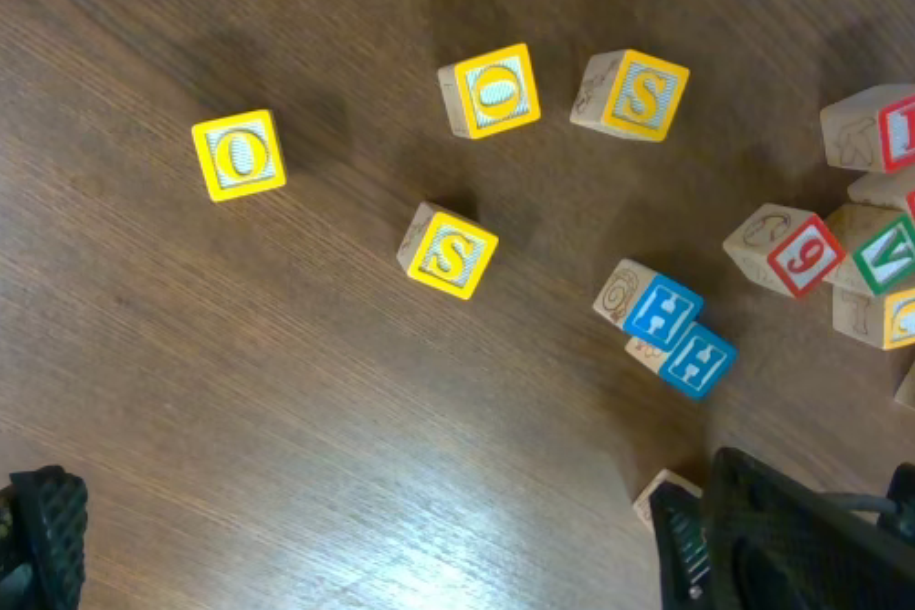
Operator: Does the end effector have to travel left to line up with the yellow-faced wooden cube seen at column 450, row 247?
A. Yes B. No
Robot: B
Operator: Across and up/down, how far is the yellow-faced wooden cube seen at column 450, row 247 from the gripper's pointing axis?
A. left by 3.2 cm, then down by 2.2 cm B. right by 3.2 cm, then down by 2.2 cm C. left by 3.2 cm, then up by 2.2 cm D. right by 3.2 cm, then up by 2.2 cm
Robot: B
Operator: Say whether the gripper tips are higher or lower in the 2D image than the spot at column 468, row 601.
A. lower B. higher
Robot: B
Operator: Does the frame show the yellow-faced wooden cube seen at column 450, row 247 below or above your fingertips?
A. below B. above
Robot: B
